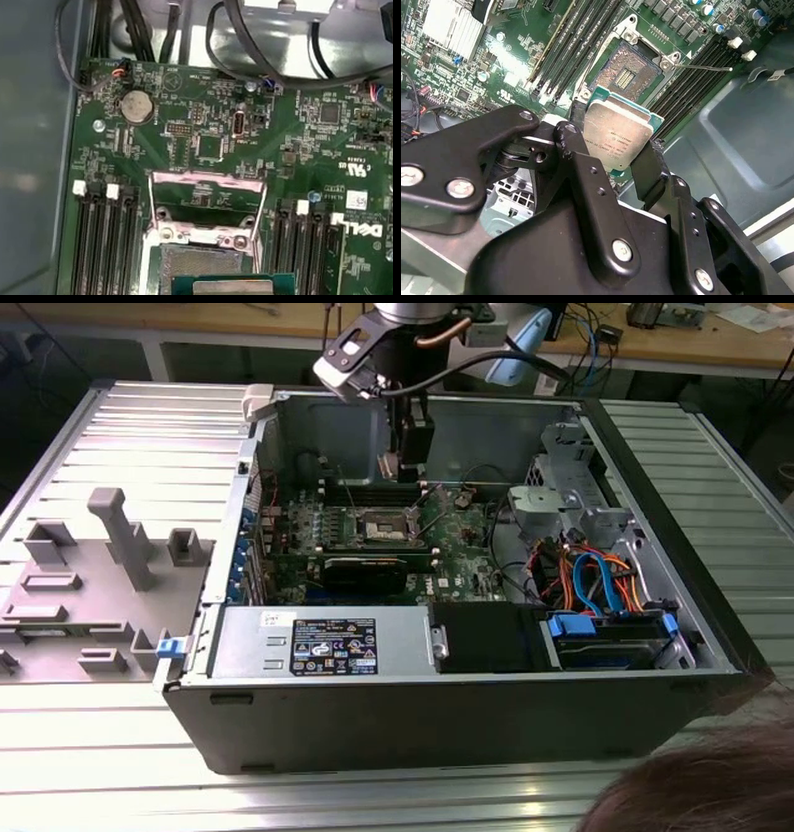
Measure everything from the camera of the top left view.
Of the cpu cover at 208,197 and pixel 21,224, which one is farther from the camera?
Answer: the cpu cover at 208,197
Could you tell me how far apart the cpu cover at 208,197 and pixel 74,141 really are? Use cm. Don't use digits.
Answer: nine centimetres
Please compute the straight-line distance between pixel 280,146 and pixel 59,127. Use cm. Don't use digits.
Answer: fourteen centimetres
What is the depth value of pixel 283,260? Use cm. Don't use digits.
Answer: twenty-six centimetres
